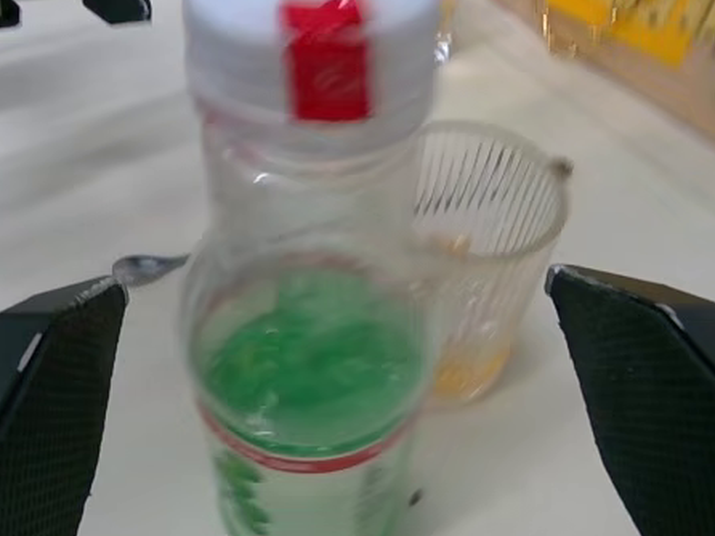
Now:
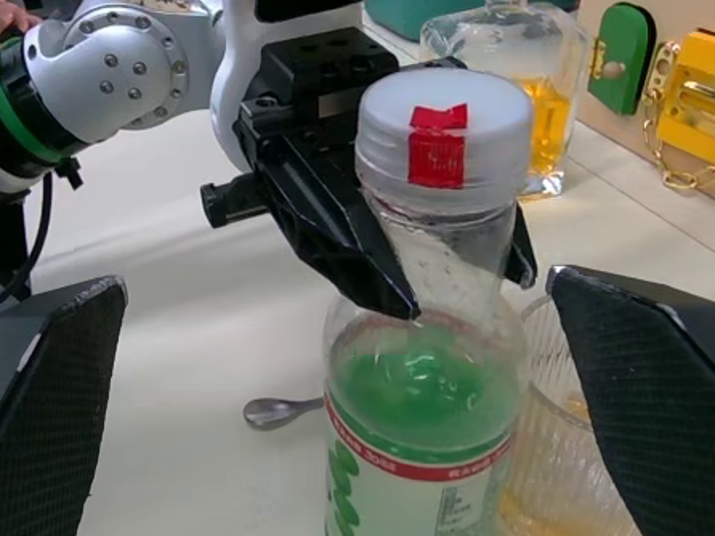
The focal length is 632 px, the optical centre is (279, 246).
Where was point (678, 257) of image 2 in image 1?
[554, 118]
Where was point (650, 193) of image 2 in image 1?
[534, 59]
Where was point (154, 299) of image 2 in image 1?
[22, 162]
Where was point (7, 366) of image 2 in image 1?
on the gripper
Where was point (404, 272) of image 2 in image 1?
moved
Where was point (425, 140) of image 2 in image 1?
moved
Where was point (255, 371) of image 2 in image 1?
[127, 230]
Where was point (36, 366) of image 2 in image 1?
on the gripper
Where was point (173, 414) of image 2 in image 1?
[39, 274]
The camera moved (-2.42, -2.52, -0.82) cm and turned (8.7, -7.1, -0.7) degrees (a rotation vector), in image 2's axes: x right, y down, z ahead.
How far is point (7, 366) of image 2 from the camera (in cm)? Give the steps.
Match in image 1: it moves with the camera, so can't triangulate
Estimated depth ≈ 6.6 cm
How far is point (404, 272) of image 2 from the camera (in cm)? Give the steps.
Match in image 1: it moved, so can't triangulate
Estimated depth ≈ 15.4 cm
